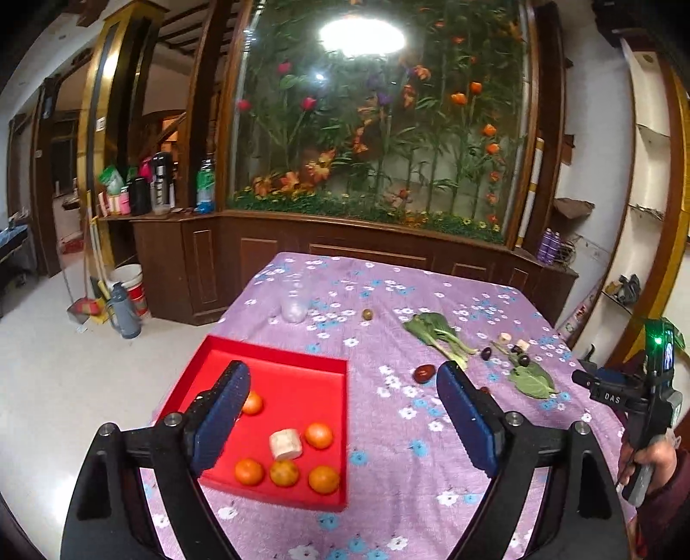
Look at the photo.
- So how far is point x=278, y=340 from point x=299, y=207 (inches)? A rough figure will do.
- 44 inches
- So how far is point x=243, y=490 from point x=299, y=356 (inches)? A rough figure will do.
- 9 inches
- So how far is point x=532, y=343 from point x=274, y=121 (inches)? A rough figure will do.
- 60 inches
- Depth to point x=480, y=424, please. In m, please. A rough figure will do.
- 0.07 metres
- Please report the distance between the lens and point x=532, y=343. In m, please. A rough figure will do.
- 0.54 metres
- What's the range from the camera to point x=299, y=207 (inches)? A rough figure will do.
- 56 inches
